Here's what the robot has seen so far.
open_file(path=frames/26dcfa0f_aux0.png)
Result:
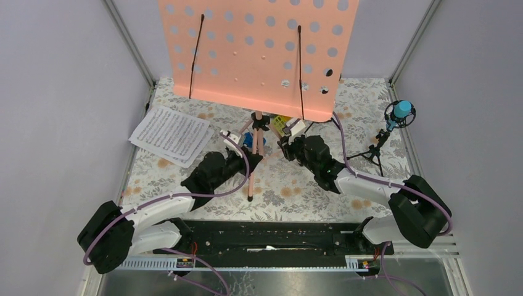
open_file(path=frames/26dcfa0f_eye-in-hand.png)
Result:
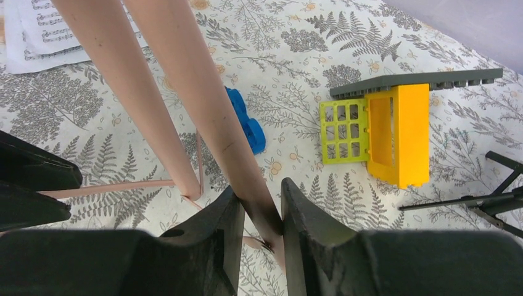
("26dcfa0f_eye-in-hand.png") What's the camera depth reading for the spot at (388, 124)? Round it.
Approx. 0.31 metres
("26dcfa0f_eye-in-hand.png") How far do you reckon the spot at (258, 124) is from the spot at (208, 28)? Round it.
Approx. 0.21 metres
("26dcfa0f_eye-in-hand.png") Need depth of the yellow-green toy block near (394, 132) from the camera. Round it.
Approx. 0.26 metres
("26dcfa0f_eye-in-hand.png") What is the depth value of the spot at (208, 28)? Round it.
Approx. 0.41 metres
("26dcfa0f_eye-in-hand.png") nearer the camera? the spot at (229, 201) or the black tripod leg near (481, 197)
The spot at (229, 201)
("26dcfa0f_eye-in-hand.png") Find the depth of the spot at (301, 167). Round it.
Approx. 0.32 metres
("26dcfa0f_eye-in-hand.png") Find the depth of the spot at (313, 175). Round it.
Approx. 0.31 metres
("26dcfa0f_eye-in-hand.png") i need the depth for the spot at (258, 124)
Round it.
Approx. 0.30 metres
